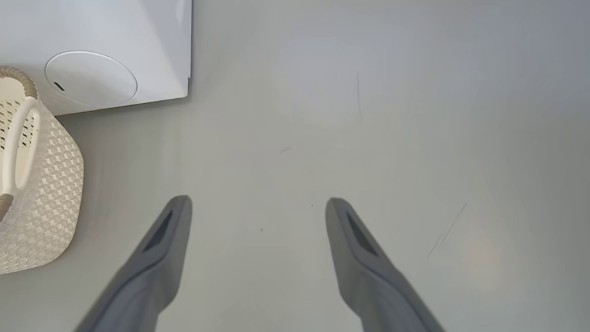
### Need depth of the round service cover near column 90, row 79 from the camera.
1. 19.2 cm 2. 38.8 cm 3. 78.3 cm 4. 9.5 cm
2

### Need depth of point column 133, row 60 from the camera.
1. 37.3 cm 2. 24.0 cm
1

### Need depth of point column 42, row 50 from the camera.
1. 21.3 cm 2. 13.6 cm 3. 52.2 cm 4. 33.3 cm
4

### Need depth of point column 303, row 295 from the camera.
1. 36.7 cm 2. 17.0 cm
1

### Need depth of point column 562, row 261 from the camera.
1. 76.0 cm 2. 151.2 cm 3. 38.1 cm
3

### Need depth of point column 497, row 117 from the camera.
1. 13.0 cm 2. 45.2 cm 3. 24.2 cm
2

